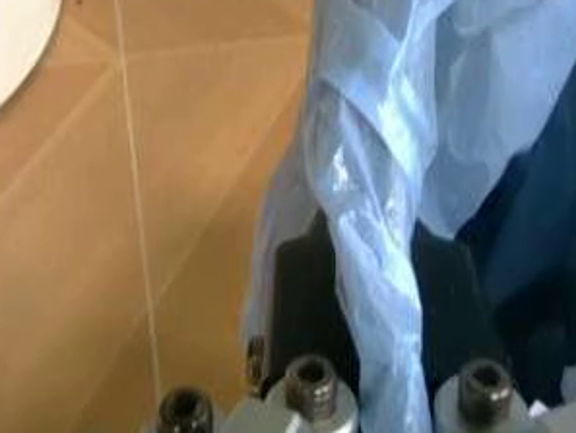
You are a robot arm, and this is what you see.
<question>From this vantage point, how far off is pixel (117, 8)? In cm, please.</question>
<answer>59</answer>
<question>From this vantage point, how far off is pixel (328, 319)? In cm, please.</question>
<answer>11</answer>
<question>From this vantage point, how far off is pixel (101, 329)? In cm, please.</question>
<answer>46</answer>
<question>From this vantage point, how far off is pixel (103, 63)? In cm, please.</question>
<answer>56</answer>
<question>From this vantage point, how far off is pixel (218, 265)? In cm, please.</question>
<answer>49</answer>
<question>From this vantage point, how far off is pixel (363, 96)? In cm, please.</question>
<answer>11</answer>
